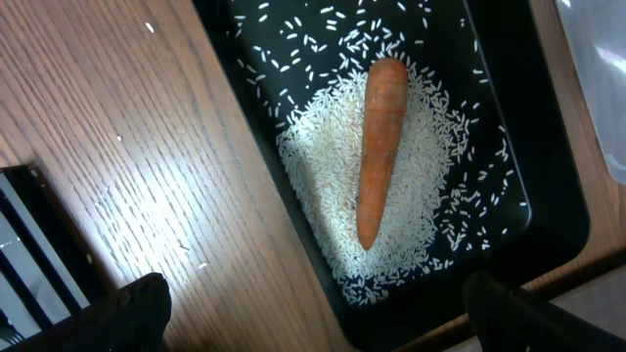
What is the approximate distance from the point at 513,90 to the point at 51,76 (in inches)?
12.21

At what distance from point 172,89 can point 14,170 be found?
0.351ft

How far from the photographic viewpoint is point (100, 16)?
0.199m

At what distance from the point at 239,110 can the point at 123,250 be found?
0.414ft

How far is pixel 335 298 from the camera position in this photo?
0.240 meters

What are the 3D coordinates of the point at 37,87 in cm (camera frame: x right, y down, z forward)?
(-17.7, -5.6, 20.0)

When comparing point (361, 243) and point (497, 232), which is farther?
point (497, 232)

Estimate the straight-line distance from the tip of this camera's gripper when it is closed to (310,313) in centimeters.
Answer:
16.6

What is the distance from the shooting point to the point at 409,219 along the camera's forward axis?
24.0cm

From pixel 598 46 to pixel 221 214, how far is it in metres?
0.311

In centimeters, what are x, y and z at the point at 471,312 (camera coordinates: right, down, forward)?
(4.4, 3.9, 9.0)

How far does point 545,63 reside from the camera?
19.9cm

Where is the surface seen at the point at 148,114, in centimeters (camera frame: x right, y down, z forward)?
(-11.1, -4.1, 21.0)

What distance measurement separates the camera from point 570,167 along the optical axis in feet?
0.698

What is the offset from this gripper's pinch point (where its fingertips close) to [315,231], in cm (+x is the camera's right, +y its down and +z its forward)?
(0.1, 0.6, 13.6)

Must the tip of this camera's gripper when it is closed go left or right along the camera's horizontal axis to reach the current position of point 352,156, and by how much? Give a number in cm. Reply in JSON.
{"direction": "right", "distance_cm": 2.7}

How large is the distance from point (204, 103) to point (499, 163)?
8.76 inches

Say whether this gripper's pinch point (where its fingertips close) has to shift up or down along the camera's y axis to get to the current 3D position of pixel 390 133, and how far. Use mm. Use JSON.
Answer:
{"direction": "up", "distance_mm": 62}

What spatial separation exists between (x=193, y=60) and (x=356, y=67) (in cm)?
11.0

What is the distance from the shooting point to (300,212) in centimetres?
22.9

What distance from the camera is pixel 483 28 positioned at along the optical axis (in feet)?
0.733

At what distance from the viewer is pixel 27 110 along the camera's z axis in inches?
7.90

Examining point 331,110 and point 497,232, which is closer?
point 331,110

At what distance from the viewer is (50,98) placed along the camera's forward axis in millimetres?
201

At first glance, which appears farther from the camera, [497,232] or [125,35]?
[497,232]
